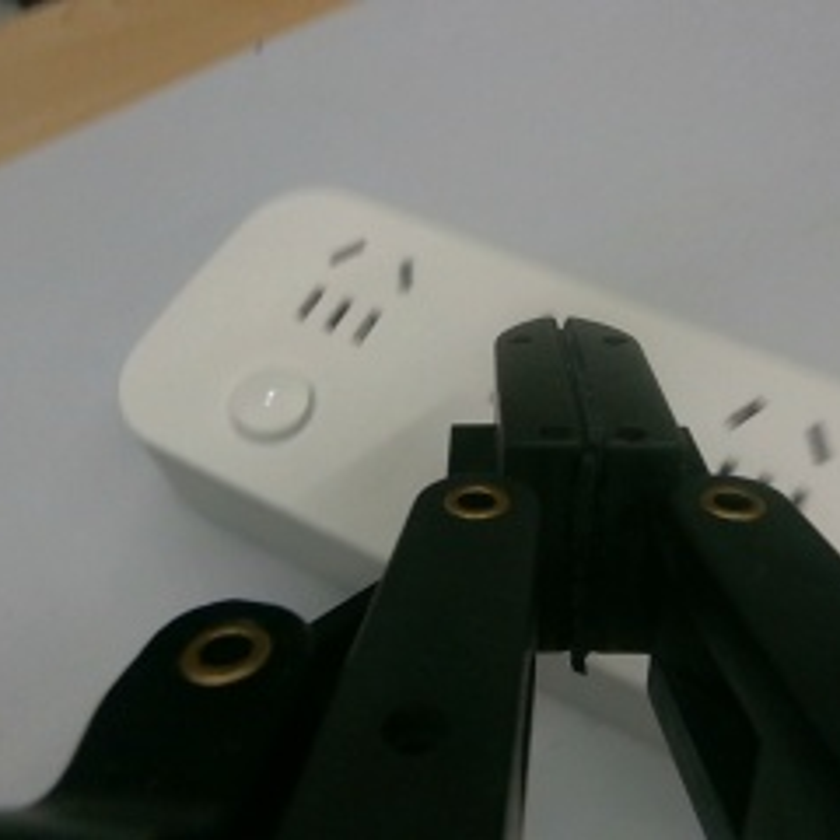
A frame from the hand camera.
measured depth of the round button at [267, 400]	0.137 m
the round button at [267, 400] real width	0.015 m
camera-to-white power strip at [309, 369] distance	0.142 m
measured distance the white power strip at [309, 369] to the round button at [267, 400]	0.010 m
